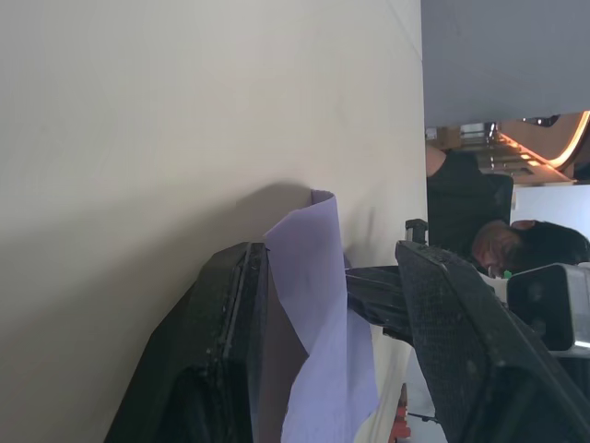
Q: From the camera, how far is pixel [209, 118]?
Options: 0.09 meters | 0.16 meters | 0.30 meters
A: 0.09 meters
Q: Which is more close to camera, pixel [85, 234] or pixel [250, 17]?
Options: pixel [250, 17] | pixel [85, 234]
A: pixel [85, 234]
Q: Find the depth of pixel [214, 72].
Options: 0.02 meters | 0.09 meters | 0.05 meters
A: 0.09 meters
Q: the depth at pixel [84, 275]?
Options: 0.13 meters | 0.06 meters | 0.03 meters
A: 0.06 meters
